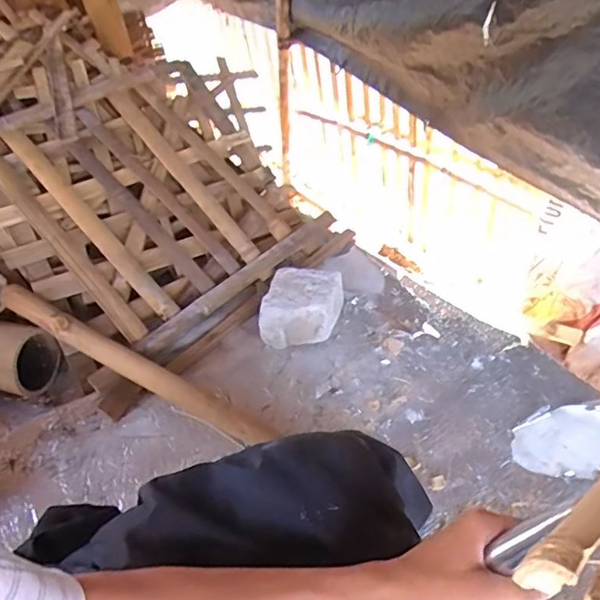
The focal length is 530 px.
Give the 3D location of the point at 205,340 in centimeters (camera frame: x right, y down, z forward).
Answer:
(-15.9, 6.8, 88.3)

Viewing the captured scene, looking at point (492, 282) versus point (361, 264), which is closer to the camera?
point (361, 264)

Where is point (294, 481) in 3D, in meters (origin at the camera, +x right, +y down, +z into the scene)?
(-0.005, 0.177, 0.511)

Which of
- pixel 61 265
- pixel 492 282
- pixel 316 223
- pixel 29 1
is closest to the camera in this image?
pixel 61 265

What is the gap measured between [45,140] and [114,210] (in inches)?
8.04

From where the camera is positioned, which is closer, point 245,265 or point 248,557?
point 248,557

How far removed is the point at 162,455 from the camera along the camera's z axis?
2.368 feet

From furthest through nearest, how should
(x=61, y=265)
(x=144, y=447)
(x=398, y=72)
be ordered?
(x=398, y=72), (x=61, y=265), (x=144, y=447)

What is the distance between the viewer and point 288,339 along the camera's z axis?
2.796 ft

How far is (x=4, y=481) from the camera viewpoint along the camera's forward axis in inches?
28.31

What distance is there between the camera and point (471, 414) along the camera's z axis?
754 millimetres

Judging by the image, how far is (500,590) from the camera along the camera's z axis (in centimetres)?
43.4

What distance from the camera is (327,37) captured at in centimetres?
183.3

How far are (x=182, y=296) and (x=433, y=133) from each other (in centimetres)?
114.4

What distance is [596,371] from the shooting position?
49.05 inches

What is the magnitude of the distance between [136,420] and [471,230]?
1.37 meters

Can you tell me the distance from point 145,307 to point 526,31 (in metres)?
0.96

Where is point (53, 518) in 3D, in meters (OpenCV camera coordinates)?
(-0.290, 0.256, 0.614)

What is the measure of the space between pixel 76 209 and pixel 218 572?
704 millimetres

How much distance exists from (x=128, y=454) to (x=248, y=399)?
0.604 ft

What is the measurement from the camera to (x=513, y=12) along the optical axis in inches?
43.36

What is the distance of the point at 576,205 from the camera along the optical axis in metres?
1.20

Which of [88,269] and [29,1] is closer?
[88,269]
